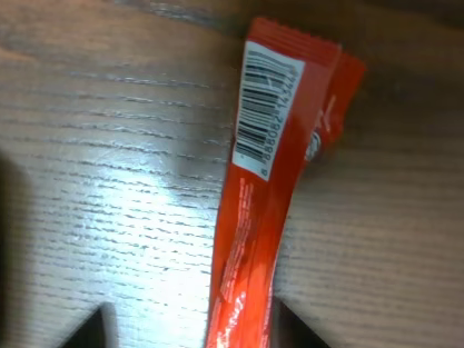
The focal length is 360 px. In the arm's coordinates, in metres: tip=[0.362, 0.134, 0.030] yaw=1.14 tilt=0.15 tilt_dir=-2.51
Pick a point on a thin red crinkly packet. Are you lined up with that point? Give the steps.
Thin red crinkly packet: pixel (293, 61)
Where the gripper would land: (197, 254)
Offset right in the image ≈ 0.025 m
Offset up in the image ≈ 0.066 m
Image right, in the arm's axes = (cos(yaw), sin(yaw)) = (cos(1.14), sin(1.14)) = (0.418, 0.909)
Image up, in the arm's axes = (-sin(yaw), cos(yaw)) = (-0.909, 0.418)
Move = offset right × image right + offset up × image up = 0.025 × (0.418, 0.909) + 0.066 × (-0.909, 0.418) = (-0.050, 0.050) m
Target = tip + move = (0.362, 0.134) + (-0.050, 0.050) = (0.312, 0.184) m
Length of the move = √((-0.050)² + 0.050²) = 0.071 m
Lined up (within 0.02 m)? 0.071 ≥ 0.02, so no
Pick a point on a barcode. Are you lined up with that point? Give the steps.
Barcode: pixel (270, 77)
Where the gripper would land: (197, 254)
Offset right in the image ≈ 0.020 m
Offset up in the image ≈ 0.063 m
Image right, in the arm's axes = (cos(yaw), sin(yaw)) = (cos(1.14), sin(1.14)) = (0.418, 0.909)
Image up, in the arm's axes = (-sin(yaw), cos(yaw)) = (-0.909, 0.418)
Move = offset right × image right + offset up × image up = 0.020 × (0.418, 0.909) + 0.063 × (-0.909, 0.418) = (-0.049, 0.045) m
Target = tip + move = (0.362, 0.134) + (-0.049, 0.045) = (0.313, 0.179) m
Length of the move = √((-0.049)² + 0.045²) = 0.067 m
Lined up (within 0.02 m)? 0.067 ≥ 0.02, so no
